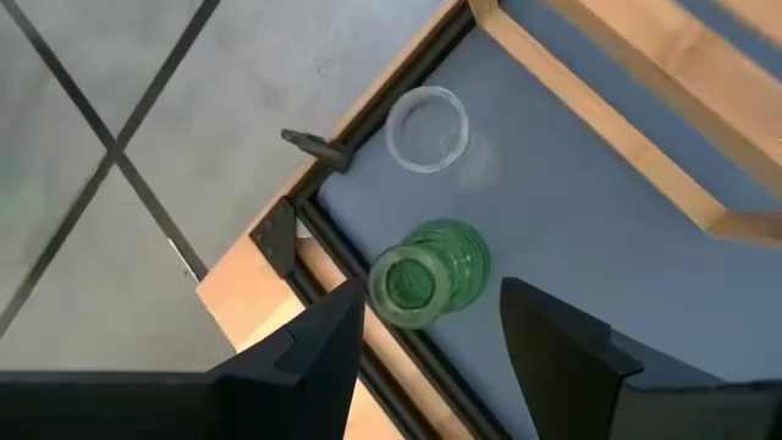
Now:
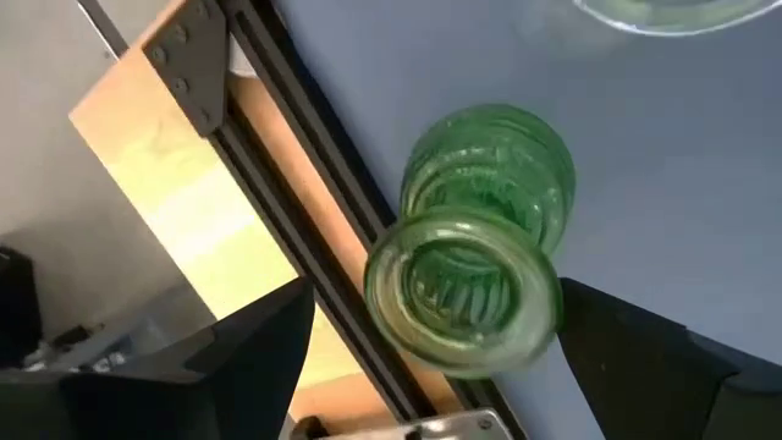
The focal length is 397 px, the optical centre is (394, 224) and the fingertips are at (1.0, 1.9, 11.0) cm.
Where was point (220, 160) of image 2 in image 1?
[291, 291]
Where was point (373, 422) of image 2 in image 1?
out of view
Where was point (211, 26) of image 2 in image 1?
[287, 215]
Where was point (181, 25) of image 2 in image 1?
[269, 219]
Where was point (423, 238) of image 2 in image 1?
[392, 263]
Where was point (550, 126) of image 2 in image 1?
[473, 227]
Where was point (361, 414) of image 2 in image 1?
out of view
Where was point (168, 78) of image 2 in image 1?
[263, 249]
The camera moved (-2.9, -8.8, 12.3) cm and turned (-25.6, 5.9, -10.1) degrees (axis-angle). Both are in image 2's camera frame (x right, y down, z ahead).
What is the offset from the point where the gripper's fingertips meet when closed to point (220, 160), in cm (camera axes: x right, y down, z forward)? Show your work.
Match in image 1: (291, 291)
Lens distortion: small
With the camera's turn undone = (291, 291) rotated by (25.6, -5.9, 10.1) degrees = (246, 85)
Parallax in y = 85 - 160 = -75 px
Pixels from centre = 85 - 224 = -139 px
Depth = (focal length * move down - pixels from centre * move ahead) / parallax = (397 * (-8.8) - (-139) * 12.3) / (-75) = (-3493.6 - (-1709.7)) / (-75) = -1783.9 / (-75) = 23.8 cm
Right of the camera = (x - centre x) * depth / focal length = (220 - 394) * 23.8 / 397 = -10.4 cm
Down from the camera = (y - centre y) * depth / focal length = (160 - 224) * 23.8 / 397 = -3.8 cm
Offset = (right, down, depth) - fingertips = (-10.4, -3.8, 23.8) - (1.0, 1.9, 11.0) = (-11.4, -5.7, 12.8) cm
Is that point where the fingertips would close? no
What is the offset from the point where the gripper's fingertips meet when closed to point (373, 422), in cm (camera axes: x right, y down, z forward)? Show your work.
Match in image 1: out of view, so can't triangulate
Depth ≈ 29.8 cm
Right of the camera = (x - centre x) * depth / focal length = (373 - 394) * 29.8 / 397 = -1.6 cm
Down from the camera = (y - centre y) * depth / focal length = (422 - 224) * 29.8 / 397 = 14.9 cm
Offset = (right, down, depth) - fingertips = (-1.6, 14.9, 29.8) - (1.0, 1.9, 11.0) = (-2.6, 13.0, 18.8) cm
Is that point where the fingertips would close? no
